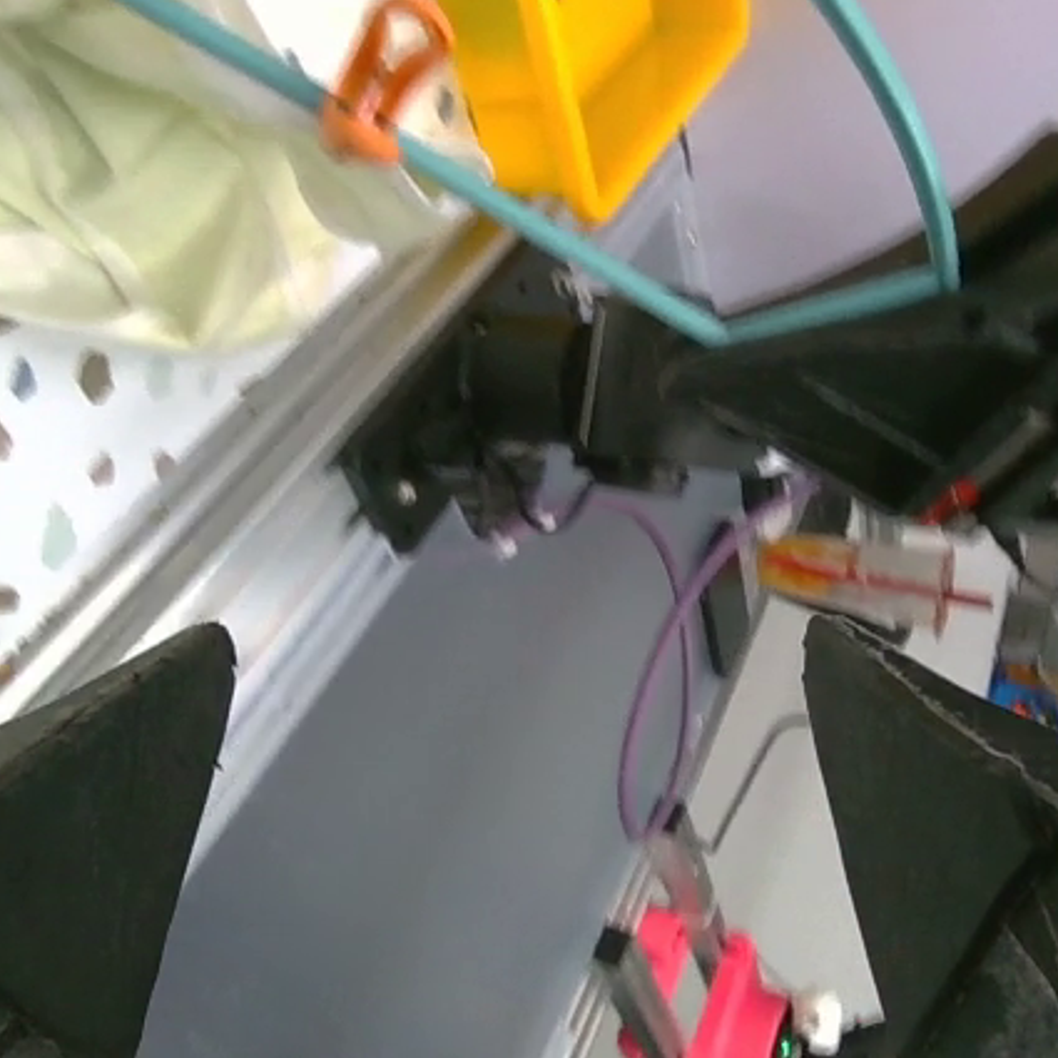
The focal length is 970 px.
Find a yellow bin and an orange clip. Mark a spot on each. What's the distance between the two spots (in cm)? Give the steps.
Yellow bin: at (566, 85), depth ≈ 42.6 cm
Orange clip: at (372, 90), depth ≈ 21.2 cm
Difference in the image plane ≈ 9.6 cm
Depth difference = 42.6 - 21.2 = 21.4 cm
Straight-line distance = sqrt(difference in the image plane^2 + depth difference^2) = sqrt(9.6^2 + 21.4^2) = 23.5 cm
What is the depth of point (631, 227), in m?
0.63
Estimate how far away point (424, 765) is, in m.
0.50
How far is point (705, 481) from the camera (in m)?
0.81
